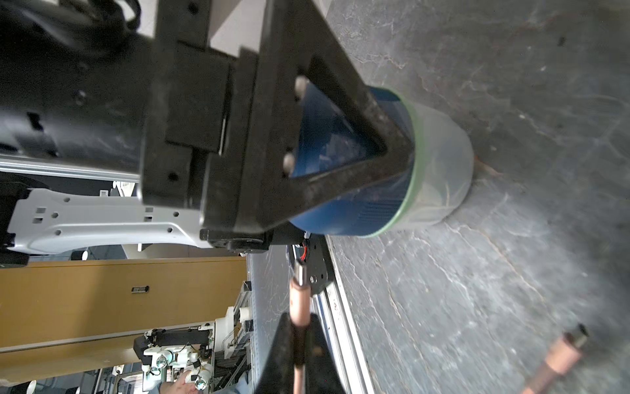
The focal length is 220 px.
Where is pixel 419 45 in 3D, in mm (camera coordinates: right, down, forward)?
(97, -118, 184)

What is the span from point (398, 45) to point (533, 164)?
5.94 inches

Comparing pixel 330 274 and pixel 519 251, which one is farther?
pixel 330 274

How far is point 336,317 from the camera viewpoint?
27.3 centimetres

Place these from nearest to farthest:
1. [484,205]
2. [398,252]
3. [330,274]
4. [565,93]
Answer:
[565,93]
[484,205]
[398,252]
[330,274]

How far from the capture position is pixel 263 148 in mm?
69

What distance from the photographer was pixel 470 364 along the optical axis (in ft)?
0.444

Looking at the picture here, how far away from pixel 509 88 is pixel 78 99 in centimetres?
20.0

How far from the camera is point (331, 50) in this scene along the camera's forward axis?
2.89 inches

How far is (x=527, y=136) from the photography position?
0.384 ft

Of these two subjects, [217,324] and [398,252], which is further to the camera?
[217,324]

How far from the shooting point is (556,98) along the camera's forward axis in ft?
0.356

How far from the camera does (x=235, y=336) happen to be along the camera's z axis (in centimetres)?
80.3

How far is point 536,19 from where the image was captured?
11.7 cm

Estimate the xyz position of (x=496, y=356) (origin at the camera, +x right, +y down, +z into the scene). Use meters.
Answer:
(0.109, 0.083, 0.124)

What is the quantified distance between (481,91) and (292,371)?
176mm

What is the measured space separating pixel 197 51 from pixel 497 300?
0.180m
